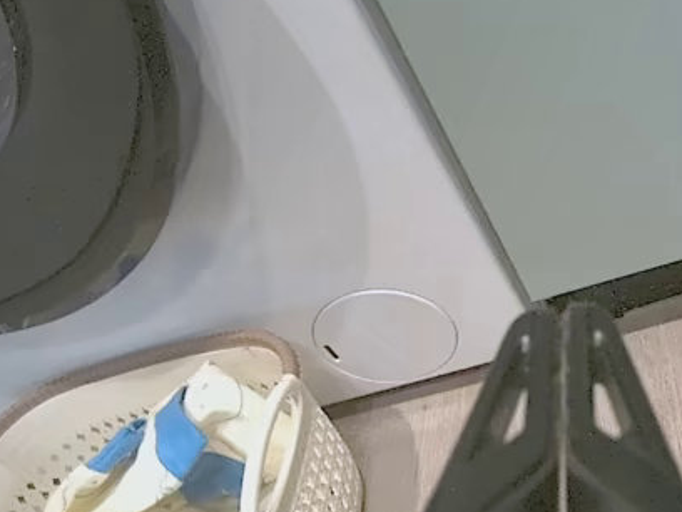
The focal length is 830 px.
From the camera's viewpoint, is the spot at (450, 61) closer in than the spot at (412, 228)?

Yes

From the camera's viewpoint, is the spot at (77, 432) closer in than the spot at (188, 27)?

No

From the camera's viewpoint, is the spot at (637, 114) closer in than the spot at (25, 298)?

Yes

How far away from the viewer does the spot at (178, 62) sit?

512mm

Could you tell me how far apart the spot at (77, 432) and the spot at (178, 62) really are?

367mm

